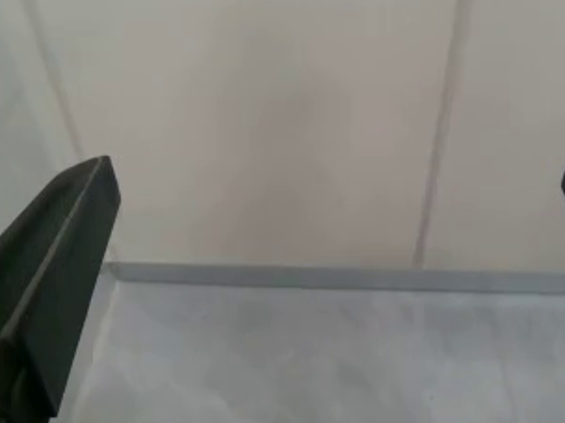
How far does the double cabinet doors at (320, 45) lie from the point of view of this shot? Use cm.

56.4 cm

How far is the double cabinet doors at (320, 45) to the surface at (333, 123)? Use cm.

9.2 cm

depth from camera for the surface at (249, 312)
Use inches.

34.8 in

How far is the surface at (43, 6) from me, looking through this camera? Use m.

0.554 m

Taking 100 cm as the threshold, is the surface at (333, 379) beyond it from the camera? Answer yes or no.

no

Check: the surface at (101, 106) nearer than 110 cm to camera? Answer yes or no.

yes

